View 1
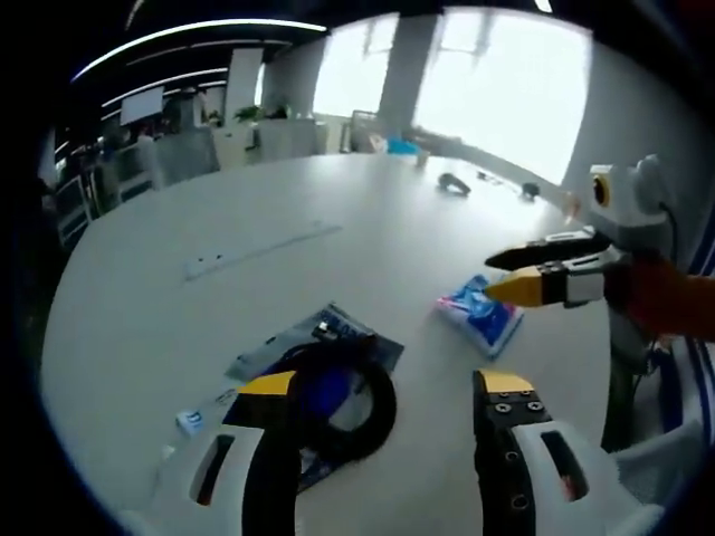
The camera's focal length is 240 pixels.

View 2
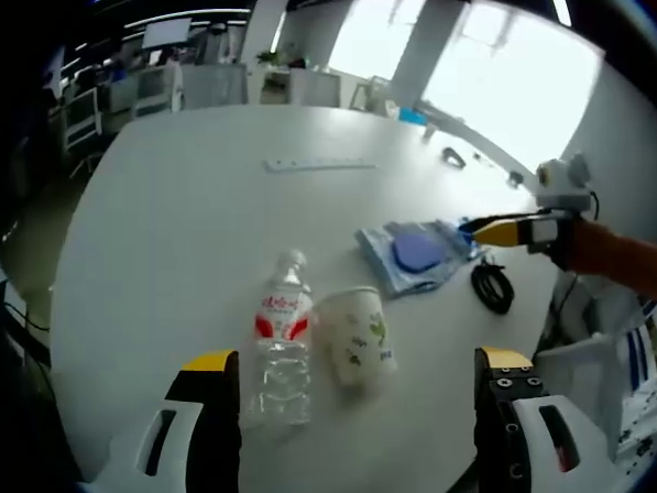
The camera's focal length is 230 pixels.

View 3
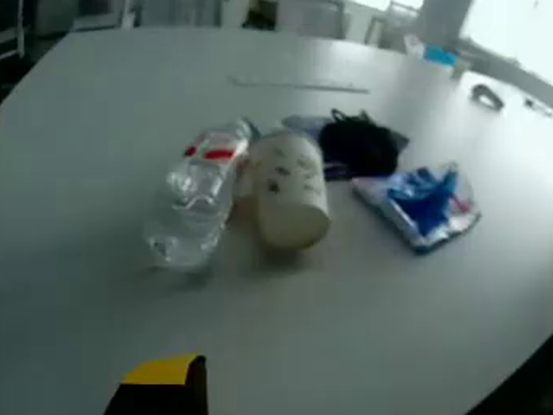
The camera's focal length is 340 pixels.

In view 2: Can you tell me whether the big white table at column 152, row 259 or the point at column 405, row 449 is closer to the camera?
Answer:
the point at column 405, row 449
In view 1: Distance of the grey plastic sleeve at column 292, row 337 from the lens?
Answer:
230 millimeters
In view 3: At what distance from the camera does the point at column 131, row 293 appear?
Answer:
221 millimeters
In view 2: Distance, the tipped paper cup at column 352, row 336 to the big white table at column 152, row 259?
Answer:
271 millimeters
